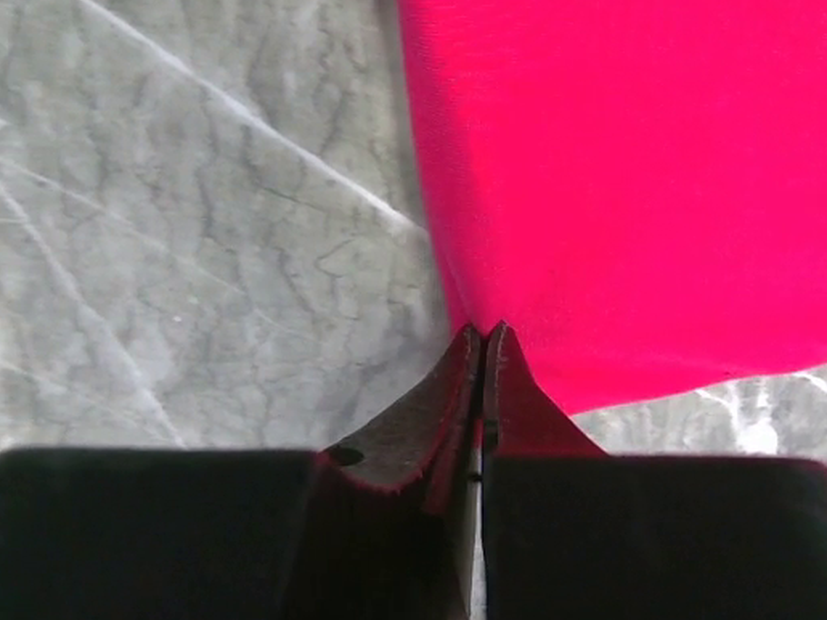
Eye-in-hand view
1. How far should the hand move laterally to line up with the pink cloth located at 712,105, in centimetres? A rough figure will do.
right: 5 centimetres
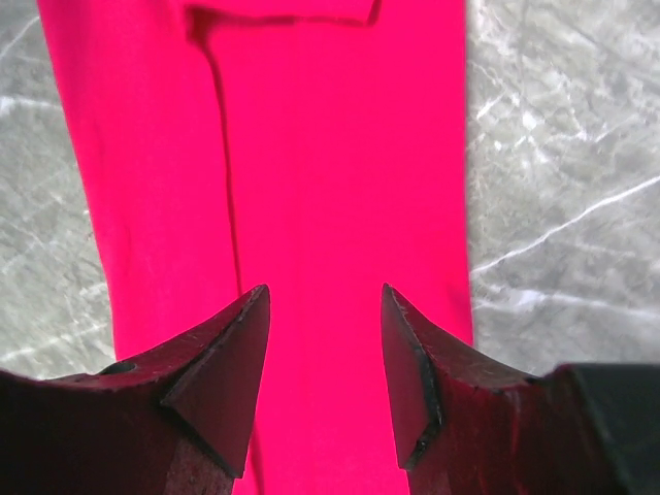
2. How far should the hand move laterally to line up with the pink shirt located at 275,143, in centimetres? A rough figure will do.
left: 3 centimetres
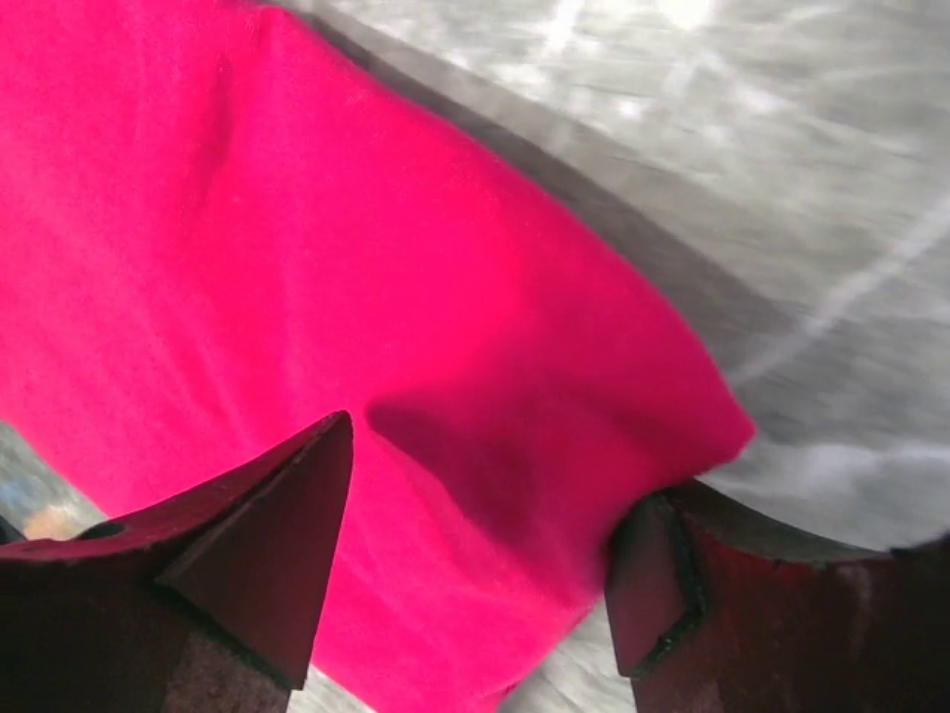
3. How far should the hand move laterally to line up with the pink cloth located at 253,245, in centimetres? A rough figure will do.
left: 6 centimetres
